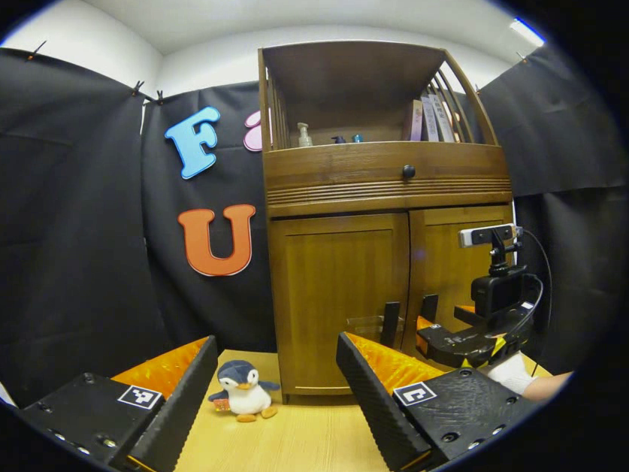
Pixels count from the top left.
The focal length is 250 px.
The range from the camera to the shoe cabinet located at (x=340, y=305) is 0.462 metres.
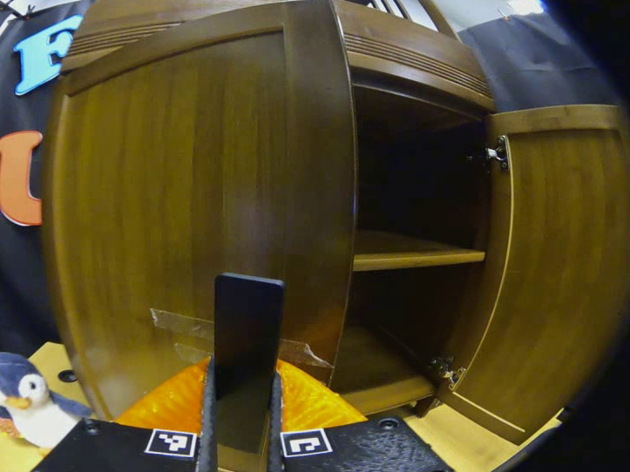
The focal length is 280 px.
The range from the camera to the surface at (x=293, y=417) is 0.081 metres.
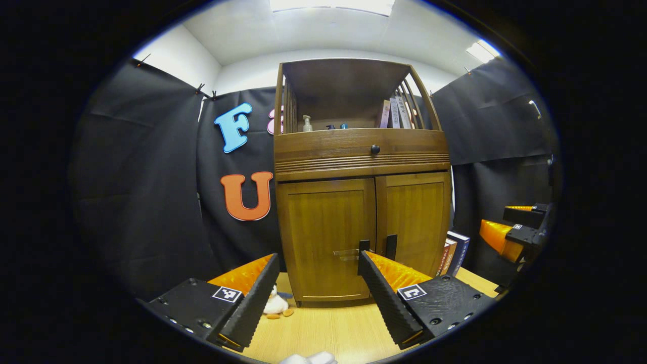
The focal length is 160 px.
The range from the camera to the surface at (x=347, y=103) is 0.750 metres.
